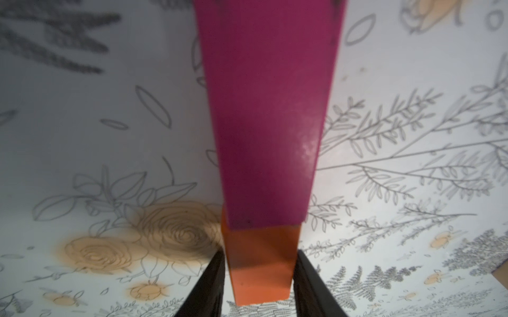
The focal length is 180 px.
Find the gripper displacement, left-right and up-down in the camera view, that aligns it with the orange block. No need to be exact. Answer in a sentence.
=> Move 0 inches to the right and 1 inch up.
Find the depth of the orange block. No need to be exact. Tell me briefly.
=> About 3 inches.
